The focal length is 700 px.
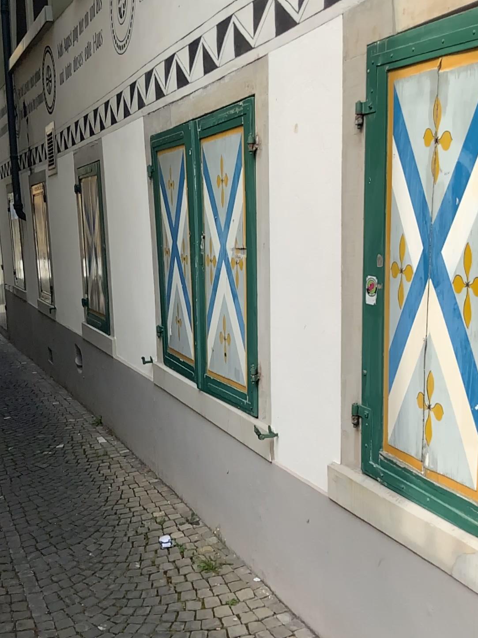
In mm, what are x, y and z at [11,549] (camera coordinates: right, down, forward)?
(-1260, 1273, 3884)

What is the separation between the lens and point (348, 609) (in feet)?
9.10

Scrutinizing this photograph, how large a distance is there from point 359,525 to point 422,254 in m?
1.10

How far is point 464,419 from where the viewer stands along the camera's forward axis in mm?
2156

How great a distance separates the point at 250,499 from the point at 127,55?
3.22 meters

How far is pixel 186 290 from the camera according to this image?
166 inches

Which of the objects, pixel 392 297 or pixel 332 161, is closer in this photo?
pixel 392 297

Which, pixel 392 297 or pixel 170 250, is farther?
pixel 170 250

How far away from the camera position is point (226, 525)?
3930 millimetres

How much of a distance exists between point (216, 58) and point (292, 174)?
0.99 m

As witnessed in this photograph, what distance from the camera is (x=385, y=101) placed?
235cm

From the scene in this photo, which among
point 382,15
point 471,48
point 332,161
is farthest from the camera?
point 332,161

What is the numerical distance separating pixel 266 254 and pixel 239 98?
76cm

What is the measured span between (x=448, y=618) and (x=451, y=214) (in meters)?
1.26

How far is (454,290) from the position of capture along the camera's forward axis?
2126 millimetres

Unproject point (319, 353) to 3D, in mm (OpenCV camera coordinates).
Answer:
(329, 142, 2892)

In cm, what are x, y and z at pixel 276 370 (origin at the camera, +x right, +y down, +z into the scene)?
(17, 24, 328)

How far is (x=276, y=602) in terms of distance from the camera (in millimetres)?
3236

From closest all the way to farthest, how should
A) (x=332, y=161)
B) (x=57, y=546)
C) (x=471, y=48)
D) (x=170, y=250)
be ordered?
1. (x=471, y=48)
2. (x=332, y=161)
3. (x=57, y=546)
4. (x=170, y=250)

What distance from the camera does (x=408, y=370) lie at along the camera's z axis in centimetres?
236

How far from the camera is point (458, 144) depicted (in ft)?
6.74

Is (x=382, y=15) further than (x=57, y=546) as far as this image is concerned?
No

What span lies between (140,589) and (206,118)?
2414 millimetres
